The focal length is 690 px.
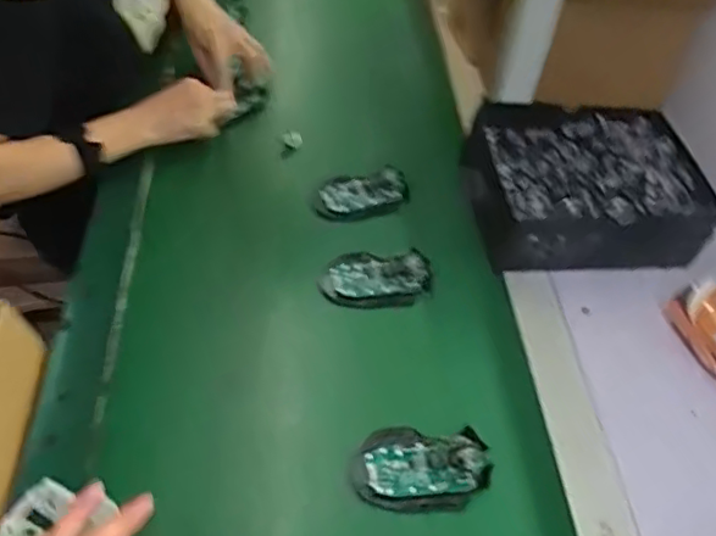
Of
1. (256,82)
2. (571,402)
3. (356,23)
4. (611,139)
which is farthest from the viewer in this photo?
(356,23)

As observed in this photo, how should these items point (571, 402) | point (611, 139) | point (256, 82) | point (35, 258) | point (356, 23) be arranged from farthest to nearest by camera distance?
point (356, 23) > point (35, 258) > point (256, 82) > point (611, 139) > point (571, 402)

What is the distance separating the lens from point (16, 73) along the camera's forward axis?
87.7 centimetres

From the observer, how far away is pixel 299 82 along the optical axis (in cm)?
157.9

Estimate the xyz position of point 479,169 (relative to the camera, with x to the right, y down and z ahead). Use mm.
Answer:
(133, -107, 756)

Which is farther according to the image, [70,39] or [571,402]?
[70,39]

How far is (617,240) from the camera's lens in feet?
2.38

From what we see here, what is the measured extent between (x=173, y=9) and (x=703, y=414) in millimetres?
775

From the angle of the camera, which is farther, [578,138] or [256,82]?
[256,82]

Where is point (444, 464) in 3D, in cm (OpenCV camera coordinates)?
(7.3, 16.6, 58.5)

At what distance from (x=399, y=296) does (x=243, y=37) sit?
43.3 cm

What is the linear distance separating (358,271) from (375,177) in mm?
154

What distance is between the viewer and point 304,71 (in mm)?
1569

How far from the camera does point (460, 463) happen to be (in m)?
0.58

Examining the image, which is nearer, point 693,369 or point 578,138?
point 693,369

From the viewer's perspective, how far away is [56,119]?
968mm

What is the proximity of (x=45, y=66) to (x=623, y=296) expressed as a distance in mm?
754

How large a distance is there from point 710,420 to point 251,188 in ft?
1.80

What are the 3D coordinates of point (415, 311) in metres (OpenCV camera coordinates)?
(0.059, 0.044, 0.710)

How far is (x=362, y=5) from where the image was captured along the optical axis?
4.820 feet

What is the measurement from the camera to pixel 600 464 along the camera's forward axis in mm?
615

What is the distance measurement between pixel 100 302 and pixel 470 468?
0.38m

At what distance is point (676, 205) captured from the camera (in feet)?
2.40
